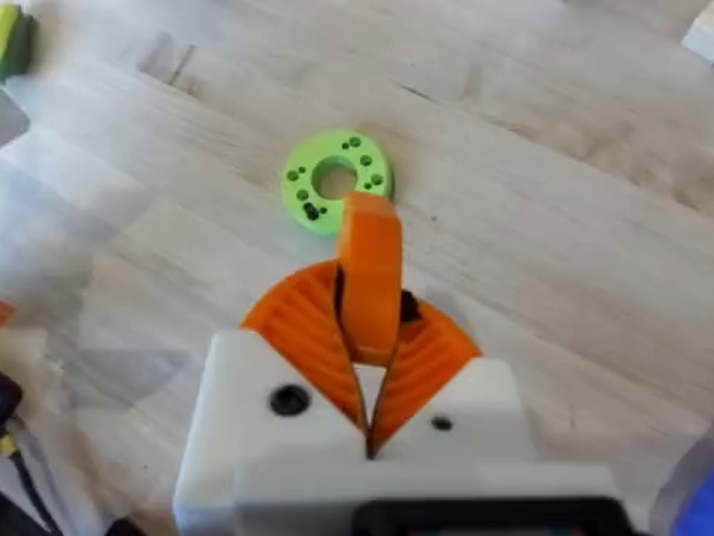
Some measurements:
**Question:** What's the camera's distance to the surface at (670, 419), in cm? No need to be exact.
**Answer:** 36 cm

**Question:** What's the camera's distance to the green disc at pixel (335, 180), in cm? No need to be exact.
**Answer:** 45 cm

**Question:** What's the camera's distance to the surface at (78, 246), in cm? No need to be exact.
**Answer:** 48 cm

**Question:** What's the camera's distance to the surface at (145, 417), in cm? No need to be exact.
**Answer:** 43 cm

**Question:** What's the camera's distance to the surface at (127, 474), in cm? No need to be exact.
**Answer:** 42 cm

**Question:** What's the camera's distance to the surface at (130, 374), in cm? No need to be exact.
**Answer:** 44 cm

